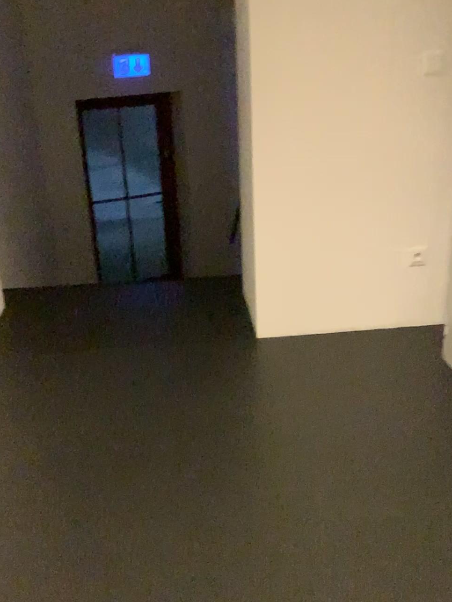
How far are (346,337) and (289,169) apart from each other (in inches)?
31.4

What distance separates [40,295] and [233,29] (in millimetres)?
1833

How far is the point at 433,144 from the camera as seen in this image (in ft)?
10.3

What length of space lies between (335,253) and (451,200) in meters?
0.53

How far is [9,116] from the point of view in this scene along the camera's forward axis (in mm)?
4706

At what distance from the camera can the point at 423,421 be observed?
2.66 metres

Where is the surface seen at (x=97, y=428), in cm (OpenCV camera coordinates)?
(-47, 46, 270)

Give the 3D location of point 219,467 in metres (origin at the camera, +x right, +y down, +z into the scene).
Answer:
(-0.02, 0.55, 2.45)

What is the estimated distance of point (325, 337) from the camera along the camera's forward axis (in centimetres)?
336

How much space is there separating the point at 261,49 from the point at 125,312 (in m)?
1.47

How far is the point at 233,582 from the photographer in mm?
1950

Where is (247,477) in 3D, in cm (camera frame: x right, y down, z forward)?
(7, 57, 239)

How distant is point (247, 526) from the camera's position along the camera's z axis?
2164 mm

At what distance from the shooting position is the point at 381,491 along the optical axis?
2.29 metres

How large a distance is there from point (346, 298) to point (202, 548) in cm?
158

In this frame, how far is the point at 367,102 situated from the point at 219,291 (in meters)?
1.38

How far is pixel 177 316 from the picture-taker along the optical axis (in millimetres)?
3686

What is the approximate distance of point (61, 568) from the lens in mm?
2021
